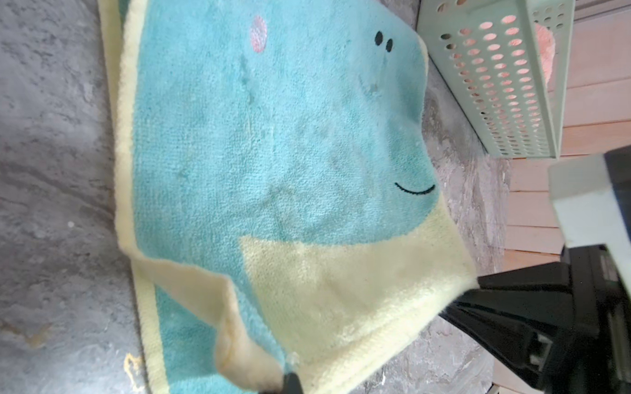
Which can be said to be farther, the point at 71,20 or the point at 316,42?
the point at 316,42

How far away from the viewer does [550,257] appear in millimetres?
683

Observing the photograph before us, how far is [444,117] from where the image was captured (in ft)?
1.226

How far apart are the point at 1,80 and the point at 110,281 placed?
2.71 inches

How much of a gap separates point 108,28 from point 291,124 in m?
0.088

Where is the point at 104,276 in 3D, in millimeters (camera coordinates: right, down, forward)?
(-79, 28, 106)

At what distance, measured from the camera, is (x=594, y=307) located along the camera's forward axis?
7.03 inches

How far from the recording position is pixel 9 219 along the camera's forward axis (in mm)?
85

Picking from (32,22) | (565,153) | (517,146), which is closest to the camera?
(32,22)

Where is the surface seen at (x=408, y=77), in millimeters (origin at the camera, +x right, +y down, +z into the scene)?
(71, -87, 258)

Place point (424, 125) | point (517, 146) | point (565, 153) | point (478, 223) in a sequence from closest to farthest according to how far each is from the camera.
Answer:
point (424, 125)
point (517, 146)
point (478, 223)
point (565, 153)

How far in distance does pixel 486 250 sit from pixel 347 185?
449 mm

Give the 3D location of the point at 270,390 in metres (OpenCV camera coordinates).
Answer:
(-0.013, 0.050, 0.082)

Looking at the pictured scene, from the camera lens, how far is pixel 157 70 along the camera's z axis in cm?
11.7

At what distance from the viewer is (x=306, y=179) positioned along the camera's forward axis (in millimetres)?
173

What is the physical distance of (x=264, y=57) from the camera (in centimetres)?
15.4

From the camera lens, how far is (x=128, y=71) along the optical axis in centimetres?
10.9

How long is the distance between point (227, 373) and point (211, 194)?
0.231 ft

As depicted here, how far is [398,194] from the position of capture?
235 millimetres

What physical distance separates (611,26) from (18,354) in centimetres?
93.3

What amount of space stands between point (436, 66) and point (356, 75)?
0.551 feet

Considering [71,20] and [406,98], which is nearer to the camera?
[71,20]
